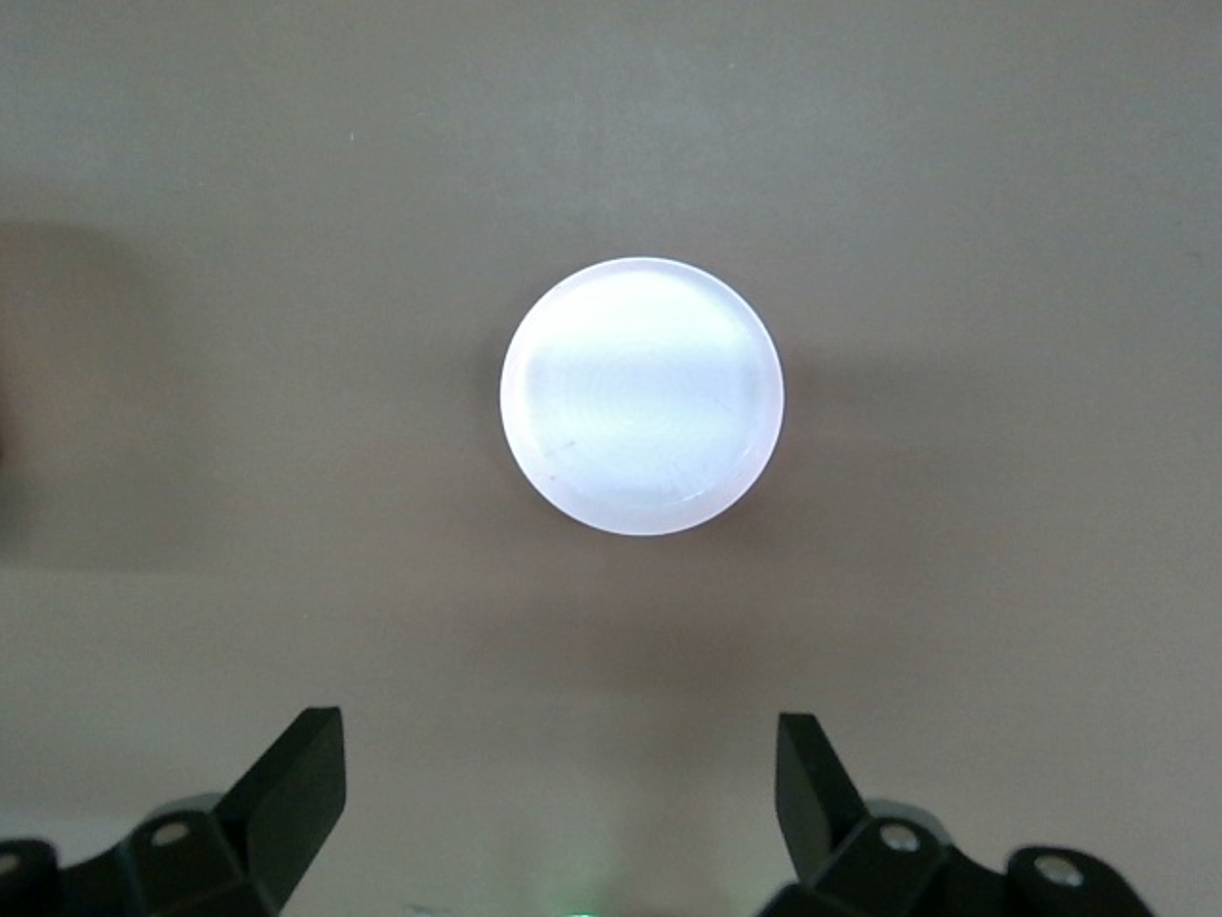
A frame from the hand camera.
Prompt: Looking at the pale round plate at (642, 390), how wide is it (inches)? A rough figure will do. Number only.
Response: 7

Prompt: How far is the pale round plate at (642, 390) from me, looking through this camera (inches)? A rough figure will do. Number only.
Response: 19

